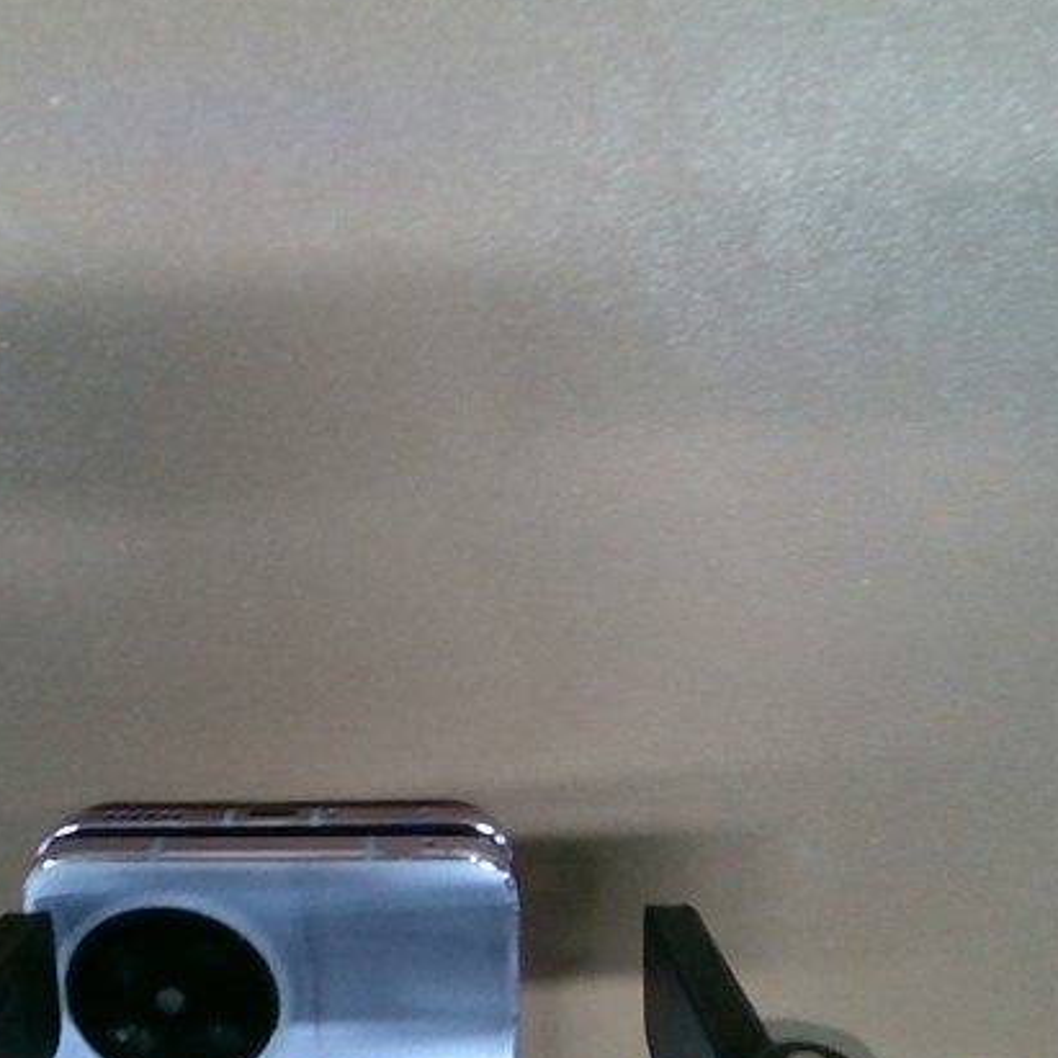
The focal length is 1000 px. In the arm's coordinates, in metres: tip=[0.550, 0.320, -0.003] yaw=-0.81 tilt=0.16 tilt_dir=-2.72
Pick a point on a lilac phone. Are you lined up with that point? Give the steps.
Lilac phone: pixel (361, 933)
Going straight down, the gripper lands at: (352, 925)
Gap right in the image ≈ 0.003 m
Gap up in the image ≈ 0.011 m
Image right, in the arm's axes = (cos(yaw), sin(yaw)) = (cos(-0.81), sin(-0.81)) = (0.689, -0.724)
Image up, in the arm's axes = (-sin(yaw), cos(yaw)) = (0.724, 0.689)
Move = gap right · image right + gap up · image up = 0.003 · (0.689, -0.724) + 0.011 · (0.724, 0.689) = (0.010, 0.005) m
New position = tip + move = (0.550, 0.320) + (0.010, 0.005) = (0.560, 0.325) m
Length of the move = √(0.010² + 0.005²) = 0.011 m
Lined up (within 0.02 m)? 0.011 < 0.02, so yes
